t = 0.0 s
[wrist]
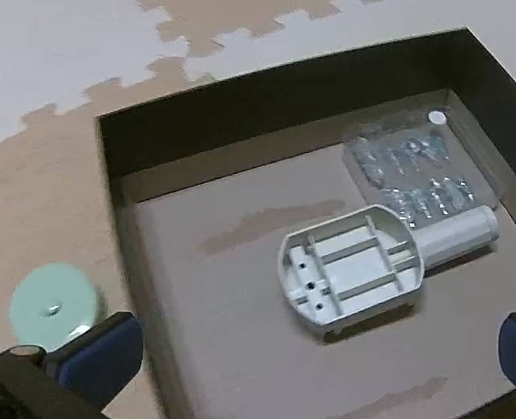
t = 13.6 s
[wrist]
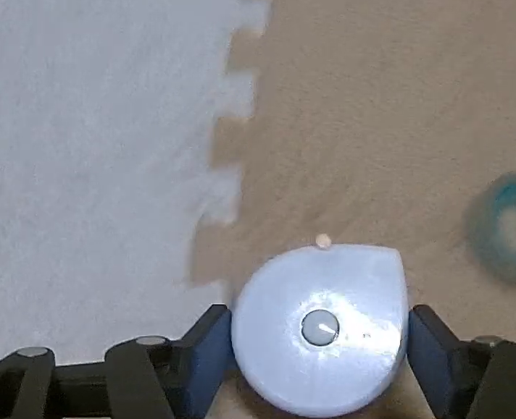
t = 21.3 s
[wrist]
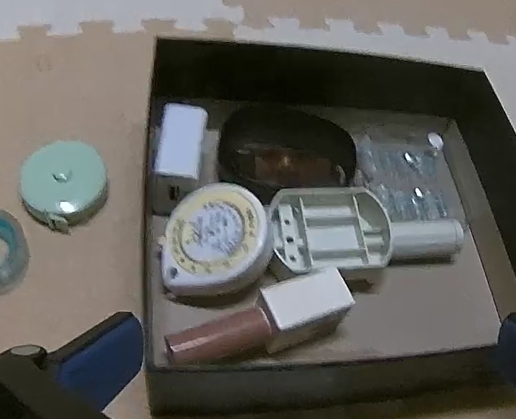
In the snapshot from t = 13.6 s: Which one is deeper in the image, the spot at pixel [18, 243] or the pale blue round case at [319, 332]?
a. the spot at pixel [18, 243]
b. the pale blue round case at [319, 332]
a
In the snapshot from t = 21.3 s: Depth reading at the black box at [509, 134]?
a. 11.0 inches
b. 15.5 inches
a
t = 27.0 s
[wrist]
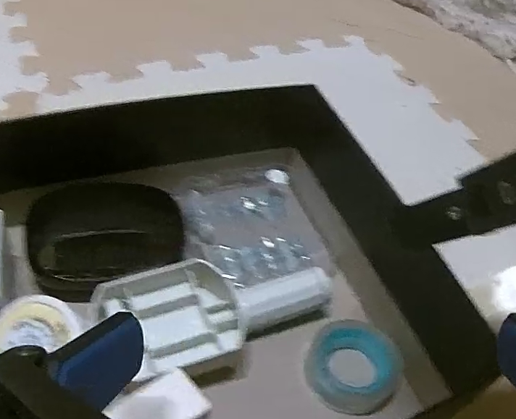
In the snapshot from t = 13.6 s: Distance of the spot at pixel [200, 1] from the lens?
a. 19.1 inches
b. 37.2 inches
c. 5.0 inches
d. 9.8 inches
d
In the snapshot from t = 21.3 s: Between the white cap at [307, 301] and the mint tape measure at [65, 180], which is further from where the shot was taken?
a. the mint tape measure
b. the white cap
a
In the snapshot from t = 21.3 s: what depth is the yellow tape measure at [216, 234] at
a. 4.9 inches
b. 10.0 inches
b
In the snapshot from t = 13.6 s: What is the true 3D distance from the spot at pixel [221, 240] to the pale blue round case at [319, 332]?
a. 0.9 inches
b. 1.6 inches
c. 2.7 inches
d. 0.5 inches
c
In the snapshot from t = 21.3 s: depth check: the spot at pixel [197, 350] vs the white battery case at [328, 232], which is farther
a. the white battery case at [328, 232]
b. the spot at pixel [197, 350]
a
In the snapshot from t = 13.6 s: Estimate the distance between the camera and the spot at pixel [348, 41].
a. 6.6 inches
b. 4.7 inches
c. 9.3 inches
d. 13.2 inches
c
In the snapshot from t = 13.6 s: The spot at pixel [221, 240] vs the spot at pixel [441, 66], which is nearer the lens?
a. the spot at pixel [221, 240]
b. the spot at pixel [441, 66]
a
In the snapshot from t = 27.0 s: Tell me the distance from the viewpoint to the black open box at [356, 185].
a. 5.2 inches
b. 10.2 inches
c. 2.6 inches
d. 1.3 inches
b
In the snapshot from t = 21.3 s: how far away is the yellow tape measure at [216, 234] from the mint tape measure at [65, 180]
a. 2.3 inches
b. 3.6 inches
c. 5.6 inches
b
